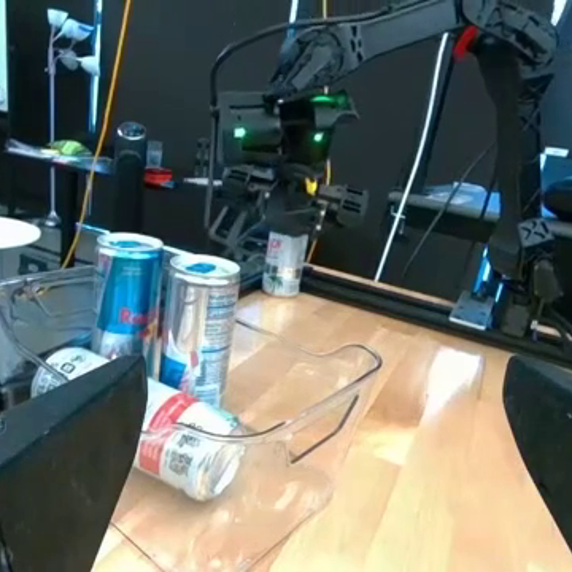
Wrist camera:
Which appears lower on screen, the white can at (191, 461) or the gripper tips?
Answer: the white can at (191, 461)
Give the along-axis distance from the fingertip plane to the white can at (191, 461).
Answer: ~158 mm
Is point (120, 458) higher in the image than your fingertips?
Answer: no
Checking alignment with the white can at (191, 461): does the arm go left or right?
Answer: left
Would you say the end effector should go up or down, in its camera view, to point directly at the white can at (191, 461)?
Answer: down
